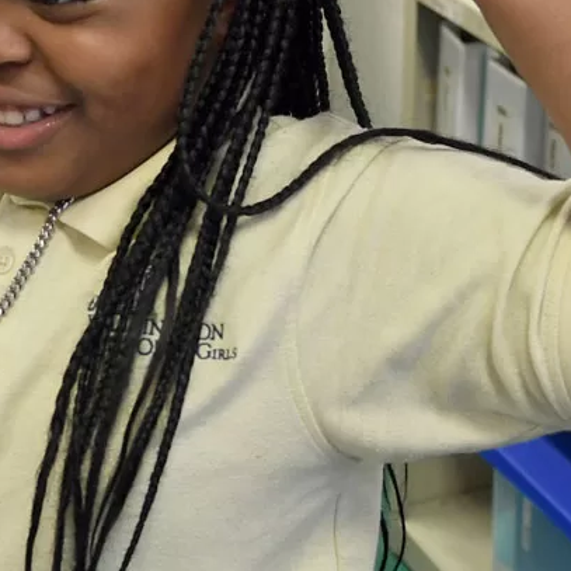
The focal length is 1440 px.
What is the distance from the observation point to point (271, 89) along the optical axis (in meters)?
0.76

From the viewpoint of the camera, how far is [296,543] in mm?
807

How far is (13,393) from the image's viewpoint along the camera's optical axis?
78 centimetres

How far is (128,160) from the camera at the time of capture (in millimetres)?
776

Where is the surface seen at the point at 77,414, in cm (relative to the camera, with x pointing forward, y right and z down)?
(75, -11, 7)

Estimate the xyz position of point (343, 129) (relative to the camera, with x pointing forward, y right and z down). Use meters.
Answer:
(0.78, 0.03, -0.09)

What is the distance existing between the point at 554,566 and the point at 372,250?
93cm

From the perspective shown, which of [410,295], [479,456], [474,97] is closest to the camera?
[410,295]

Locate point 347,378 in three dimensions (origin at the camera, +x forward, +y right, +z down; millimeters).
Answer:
(733, 31, 46)

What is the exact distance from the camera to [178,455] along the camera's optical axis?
0.76 meters

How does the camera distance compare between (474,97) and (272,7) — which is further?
(474,97)

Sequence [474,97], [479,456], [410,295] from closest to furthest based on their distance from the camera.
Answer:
[410,295]
[474,97]
[479,456]

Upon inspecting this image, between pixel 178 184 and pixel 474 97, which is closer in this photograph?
pixel 178 184

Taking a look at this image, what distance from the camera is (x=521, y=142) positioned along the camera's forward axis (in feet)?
4.89

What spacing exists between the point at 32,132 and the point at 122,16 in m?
0.08

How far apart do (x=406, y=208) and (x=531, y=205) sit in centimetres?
6

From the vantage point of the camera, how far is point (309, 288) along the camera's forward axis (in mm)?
731

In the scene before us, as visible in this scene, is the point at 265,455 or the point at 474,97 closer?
the point at 265,455

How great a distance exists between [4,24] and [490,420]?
311 millimetres

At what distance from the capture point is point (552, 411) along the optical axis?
2.23 feet

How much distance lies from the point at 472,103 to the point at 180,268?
872 millimetres

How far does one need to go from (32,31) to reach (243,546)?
11.7 inches

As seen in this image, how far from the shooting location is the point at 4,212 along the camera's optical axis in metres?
0.82
